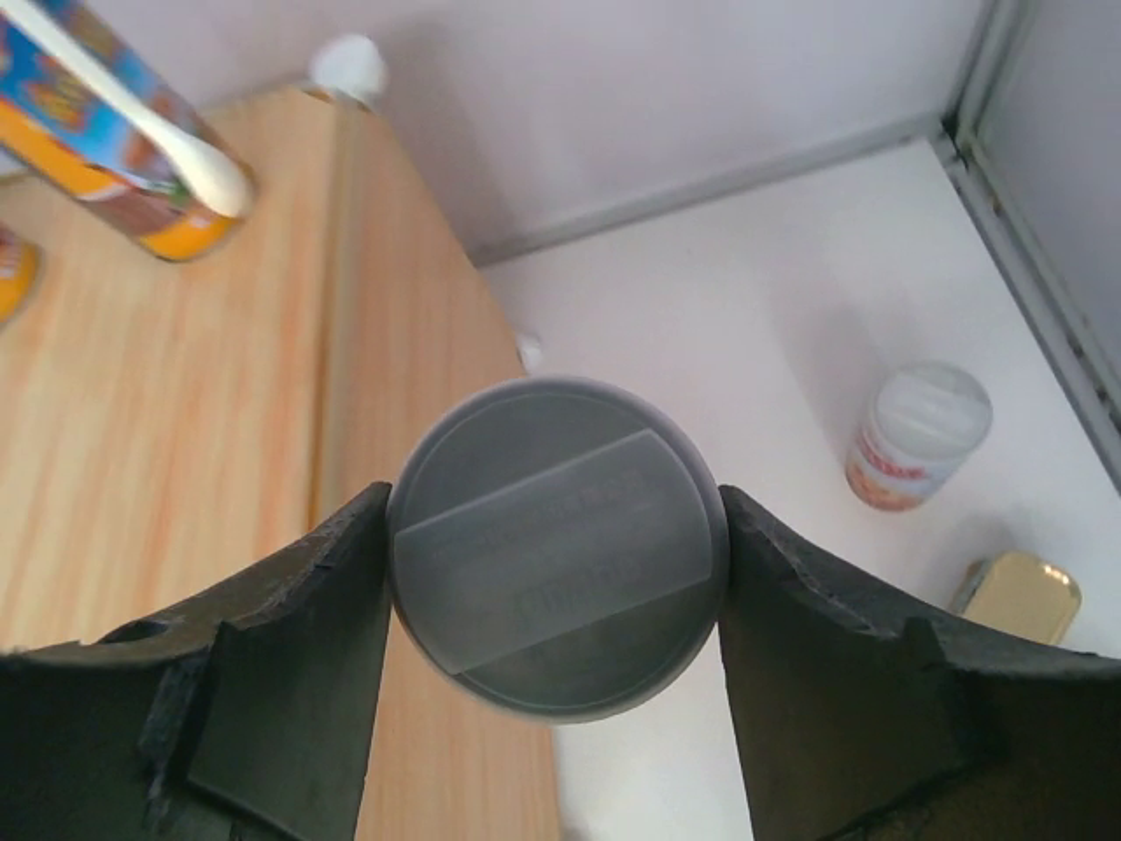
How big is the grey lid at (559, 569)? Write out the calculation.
True size ~ 6.4 cm
Edge pixels: (559, 379), (559, 719)
Size in pixels = 719 - 379 = 340 px
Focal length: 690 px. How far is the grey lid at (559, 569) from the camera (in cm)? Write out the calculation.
Distance = focal length * true size / size in pixels = 690 * 6.4 / 340 = 13.0 cm
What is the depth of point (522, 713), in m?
0.128
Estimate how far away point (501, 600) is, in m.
0.127
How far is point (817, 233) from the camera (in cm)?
60.3
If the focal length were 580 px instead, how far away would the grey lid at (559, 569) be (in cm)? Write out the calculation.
Distance = focal length * true size / size in pixels = 580 * 6.4 / 340 = 10.9 cm
